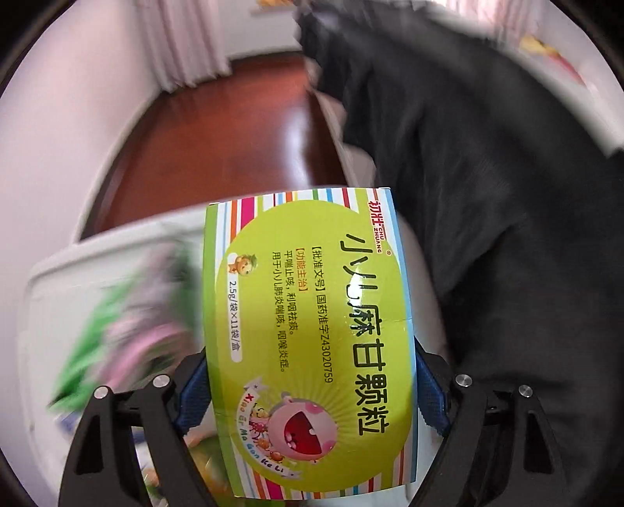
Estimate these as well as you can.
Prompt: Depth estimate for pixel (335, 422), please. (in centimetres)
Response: 7.4 centimetres.

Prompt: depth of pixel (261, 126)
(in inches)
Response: 33.5 inches.

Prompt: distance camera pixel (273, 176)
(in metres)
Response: 0.737 metres.

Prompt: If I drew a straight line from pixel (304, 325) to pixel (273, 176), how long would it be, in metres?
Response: 0.743 metres.

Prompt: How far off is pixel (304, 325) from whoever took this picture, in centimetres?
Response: 8.3 centimetres.

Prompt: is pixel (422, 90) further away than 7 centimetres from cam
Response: Yes.

